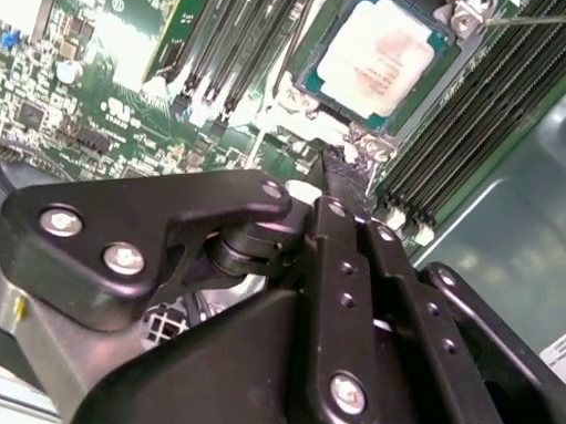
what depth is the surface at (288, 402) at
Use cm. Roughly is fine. 6 cm
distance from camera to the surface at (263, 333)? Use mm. 75 mm
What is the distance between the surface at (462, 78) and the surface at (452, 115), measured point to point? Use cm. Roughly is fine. 2 cm
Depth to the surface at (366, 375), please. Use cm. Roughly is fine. 7 cm
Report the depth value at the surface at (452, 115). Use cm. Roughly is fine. 22 cm
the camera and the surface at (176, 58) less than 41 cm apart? yes
